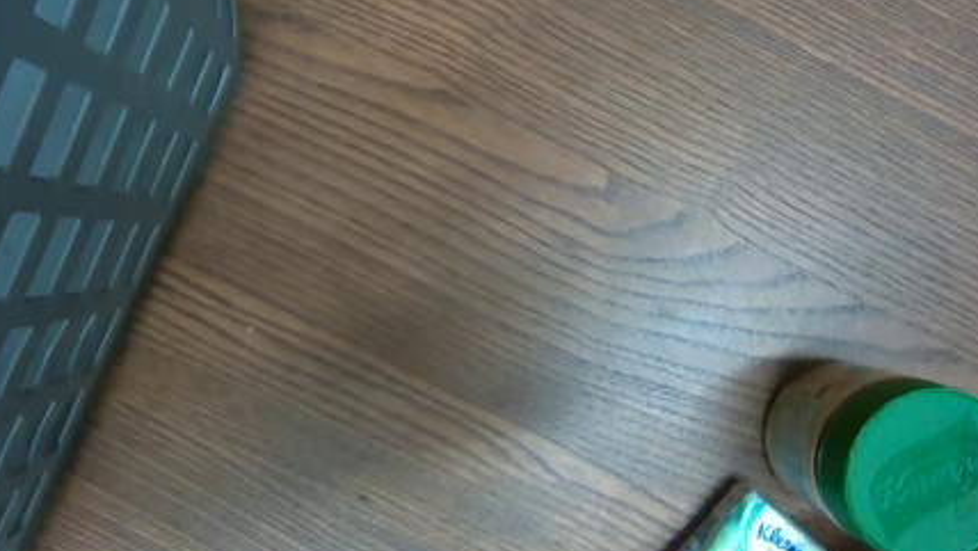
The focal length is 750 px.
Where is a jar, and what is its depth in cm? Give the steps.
Pixel: (892, 449)
Edge pixels: (864, 544), (918, 381)
Apparent span = √((918 - 864)² + (544 - 381)²) = 172 px
Real span ≈ 6.1 cm
Depth = focal length · real span / apparent span = 750 · 6.1 / 172 = 26.6 cm
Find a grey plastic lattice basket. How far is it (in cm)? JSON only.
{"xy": [12, 53], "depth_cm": 16.4}
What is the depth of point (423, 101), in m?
0.333
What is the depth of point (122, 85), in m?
0.215
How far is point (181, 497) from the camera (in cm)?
34.4
